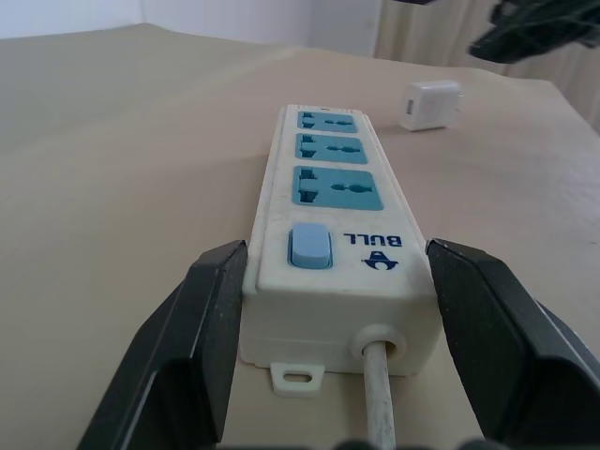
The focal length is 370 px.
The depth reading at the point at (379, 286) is 99 millimetres.
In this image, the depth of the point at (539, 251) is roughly 183 millimetres.
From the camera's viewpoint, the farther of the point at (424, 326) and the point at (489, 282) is the point at (424, 326).
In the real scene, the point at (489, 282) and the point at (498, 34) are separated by 159 millimetres, point to point.
